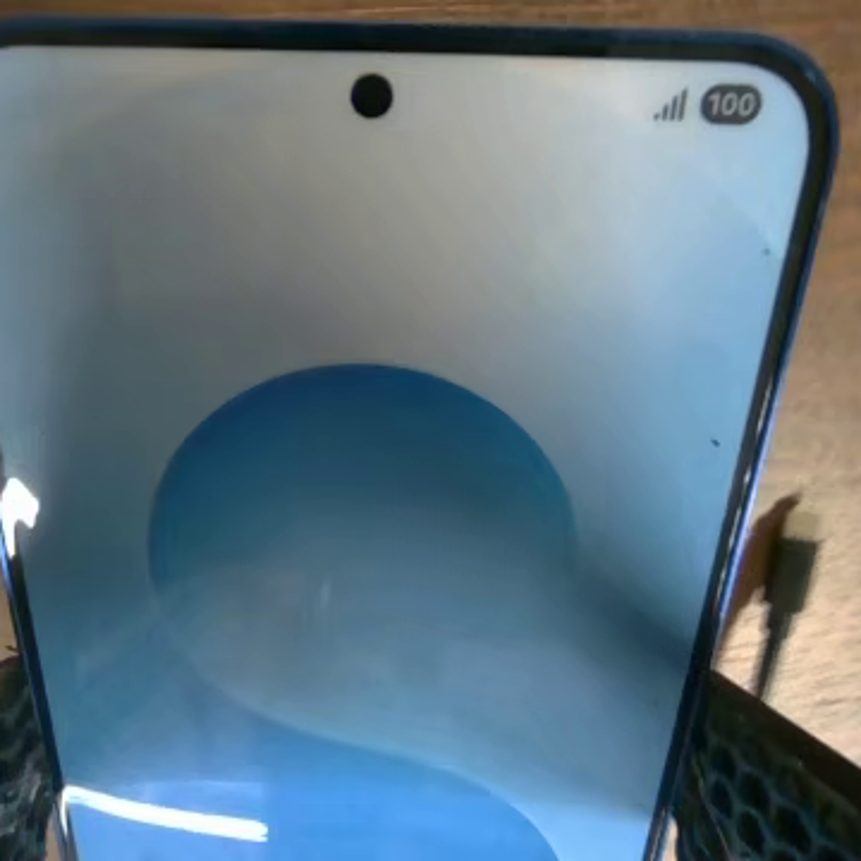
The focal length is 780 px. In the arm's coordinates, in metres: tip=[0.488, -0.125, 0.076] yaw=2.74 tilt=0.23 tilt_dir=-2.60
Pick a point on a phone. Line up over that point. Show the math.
Phone: pixel (379, 264)
Where the gripper would land: (369, 707)
Gap right in the picture: about -0.002 m
Gap up in the picture: about 0.055 m
Picture right, in the arm's axes = (cos(yaw), sin(yaw)) = (cos(2.74), sin(2.74)) = (-0.920, 0.391)
Picture up, in the arm's axes = (-sin(yaw), cos(yaw)) = (-0.391, -0.920)
Move = gap right * picture right + gap up * picture up = -0.002 * (-0.920, 0.391) + 0.055 * (-0.391, -0.920) = (-0.020, -0.051) m
Target = tip + move = (0.488, -0.125) + (-0.020, -0.051) = (0.468, -0.176) m
Distance to move = sqrt((-0.020)^2 + (-0.051)^2) = 0.055 m
Already lined up (within 0.02 m)? 0.055 >= 0.02, so no
